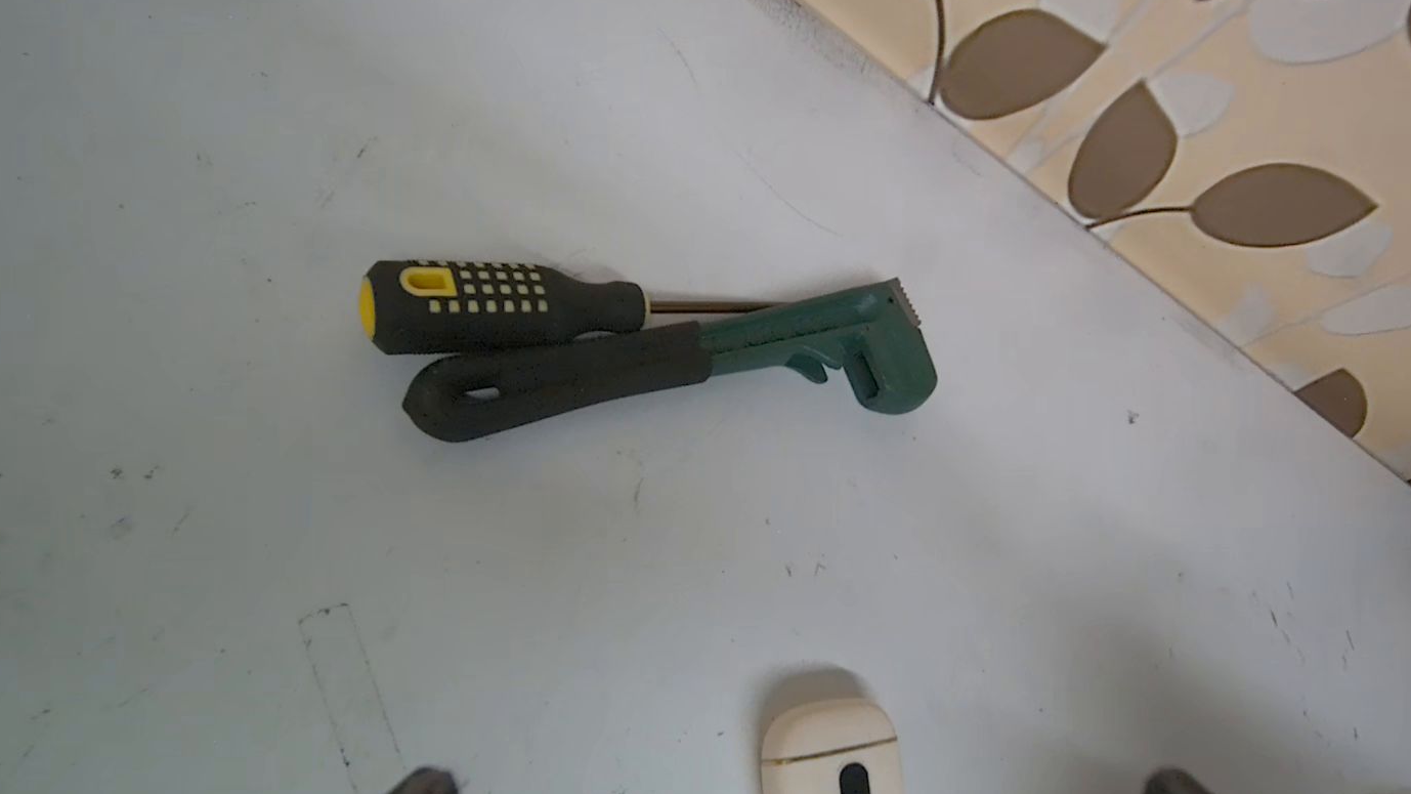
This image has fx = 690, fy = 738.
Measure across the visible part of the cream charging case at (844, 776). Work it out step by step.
Physical size ~ 5.1 cm
Edges: (762, 787), (900, 769)
Size in the image = sqrt((900 - 762)**2 + (787 - 769)**2) = 139 px
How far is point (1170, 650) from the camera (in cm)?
38.5
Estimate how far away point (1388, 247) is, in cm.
50.5
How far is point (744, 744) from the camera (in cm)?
24.4
